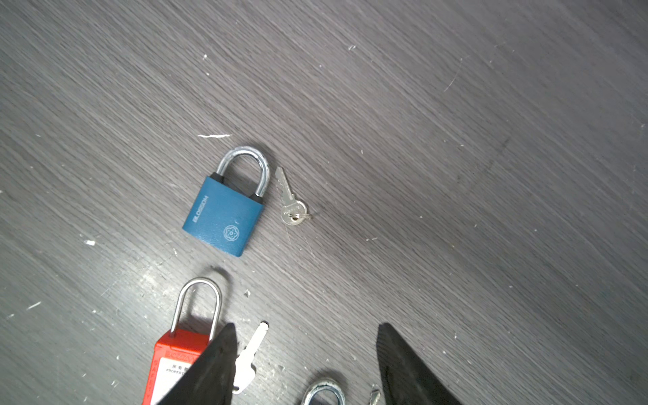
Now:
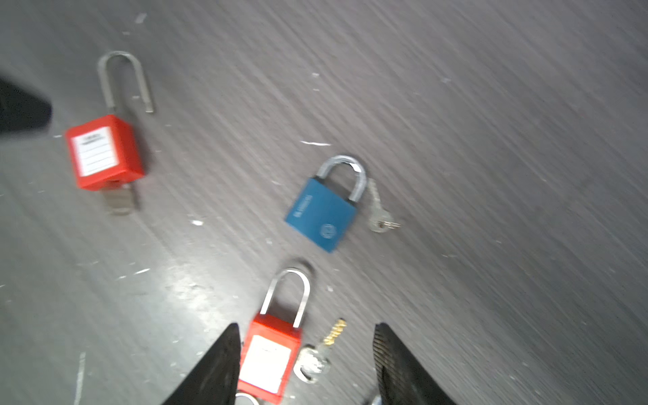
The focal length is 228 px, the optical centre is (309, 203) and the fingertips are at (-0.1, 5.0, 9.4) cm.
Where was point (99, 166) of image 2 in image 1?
out of view
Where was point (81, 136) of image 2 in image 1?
out of view
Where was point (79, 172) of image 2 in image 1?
out of view
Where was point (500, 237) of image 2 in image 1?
[422, 211]
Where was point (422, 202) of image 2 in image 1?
[337, 186]
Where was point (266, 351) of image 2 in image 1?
[175, 372]
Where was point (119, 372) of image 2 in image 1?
out of view
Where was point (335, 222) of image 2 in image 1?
[238, 222]
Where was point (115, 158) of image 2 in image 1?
out of view
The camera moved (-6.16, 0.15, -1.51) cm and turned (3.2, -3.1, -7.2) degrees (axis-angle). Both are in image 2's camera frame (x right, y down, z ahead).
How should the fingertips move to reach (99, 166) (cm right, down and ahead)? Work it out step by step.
Match in image 1: out of view, so can't triangulate
Depth ≈ 17.3 cm
Right of the camera = (x - centre x) * depth / focal length = (99 - 309) * 17.3 / 228 = -15.9 cm
Down from the camera = (y - centre y) * depth / focal length = (166 - 203) * 17.3 / 228 = -2.8 cm
Offset = (right, down, depth) - fingertips = (-15.9, -2.8, 17.3) - (-0.1, 5.0, 9.4) = (-15.8, -7.8, 7.9) cm
Between the fingers? no
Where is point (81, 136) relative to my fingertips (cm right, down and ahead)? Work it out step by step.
Match in image 1: out of view, so can't triangulate
Depth ≈ 17.5 cm
Right of the camera ≈ -17.6 cm
Down from the camera ≈ -4.9 cm
Offset = (right, down, depth) - fingertips = (-17.6, -4.9, 17.5) - (-0.1, 5.0, 9.4) = (-17.5, -9.9, 8.1) cm
Between the fingers? no
